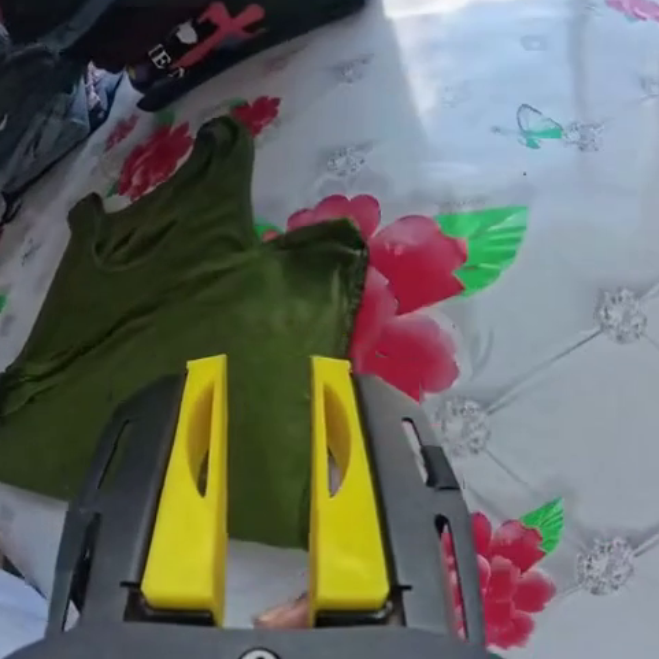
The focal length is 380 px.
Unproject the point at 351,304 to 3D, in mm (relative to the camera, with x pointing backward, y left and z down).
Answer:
(-315, -18, -20)

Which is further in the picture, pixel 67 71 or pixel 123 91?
pixel 123 91

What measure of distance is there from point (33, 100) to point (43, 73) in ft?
0.268

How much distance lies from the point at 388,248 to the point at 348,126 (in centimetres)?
17.4

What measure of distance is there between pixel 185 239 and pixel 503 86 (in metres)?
0.390

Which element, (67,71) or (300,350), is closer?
(300,350)

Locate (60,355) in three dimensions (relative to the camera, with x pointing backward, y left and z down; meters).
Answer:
(-0.450, 0.373, 0.030)

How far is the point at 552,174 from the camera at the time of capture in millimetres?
294

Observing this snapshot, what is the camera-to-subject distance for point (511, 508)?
22.2 cm

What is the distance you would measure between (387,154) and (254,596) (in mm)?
415

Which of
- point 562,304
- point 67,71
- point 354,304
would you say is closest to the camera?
point 562,304

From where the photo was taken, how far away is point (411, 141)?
0.361 meters

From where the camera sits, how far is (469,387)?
0.262 metres

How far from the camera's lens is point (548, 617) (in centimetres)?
18.6

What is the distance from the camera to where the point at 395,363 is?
0.287 metres

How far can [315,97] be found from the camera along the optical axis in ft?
1.458

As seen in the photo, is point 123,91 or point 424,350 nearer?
point 424,350

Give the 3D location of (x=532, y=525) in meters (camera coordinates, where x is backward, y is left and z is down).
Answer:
(-0.214, -0.136, 0.119)

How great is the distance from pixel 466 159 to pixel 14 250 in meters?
0.965

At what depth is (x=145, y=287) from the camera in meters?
0.429

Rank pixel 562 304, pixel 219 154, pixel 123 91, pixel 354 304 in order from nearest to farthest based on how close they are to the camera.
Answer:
pixel 562 304 < pixel 354 304 < pixel 219 154 < pixel 123 91

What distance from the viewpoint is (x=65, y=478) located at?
0.375 meters

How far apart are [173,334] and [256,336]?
4.32 inches
